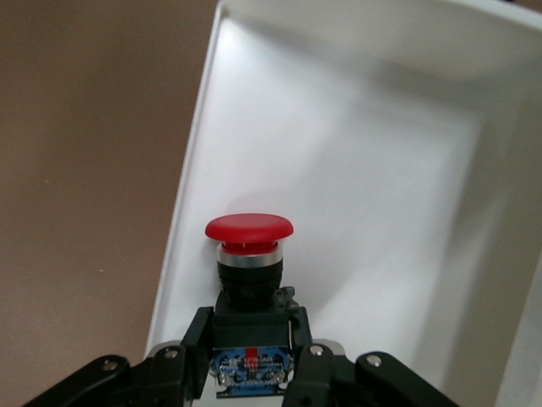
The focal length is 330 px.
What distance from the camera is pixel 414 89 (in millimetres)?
160

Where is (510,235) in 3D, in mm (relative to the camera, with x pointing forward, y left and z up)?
(170, -125, -16)

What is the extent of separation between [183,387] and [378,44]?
0.158 metres

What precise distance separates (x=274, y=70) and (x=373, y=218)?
86mm

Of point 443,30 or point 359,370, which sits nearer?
point 359,370

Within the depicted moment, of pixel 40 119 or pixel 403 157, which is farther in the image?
pixel 40 119

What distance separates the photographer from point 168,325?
0.161 m

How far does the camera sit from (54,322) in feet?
1.022

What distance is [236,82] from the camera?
0.150 meters

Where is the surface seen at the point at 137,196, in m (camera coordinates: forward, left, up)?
(0.303, 0.126, 0.008)

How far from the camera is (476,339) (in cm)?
17.7

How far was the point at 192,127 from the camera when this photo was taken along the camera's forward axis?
30.0 cm

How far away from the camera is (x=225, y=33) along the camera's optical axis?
0.486 ft

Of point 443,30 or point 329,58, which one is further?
point 329,58

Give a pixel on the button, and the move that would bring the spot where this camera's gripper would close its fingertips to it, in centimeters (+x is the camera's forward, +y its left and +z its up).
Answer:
(249,250), offset (-3.7, -0.2, 4.2)

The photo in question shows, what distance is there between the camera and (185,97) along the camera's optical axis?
0.970 feet

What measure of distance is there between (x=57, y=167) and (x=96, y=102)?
6.9 centimetres

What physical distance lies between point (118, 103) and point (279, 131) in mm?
203
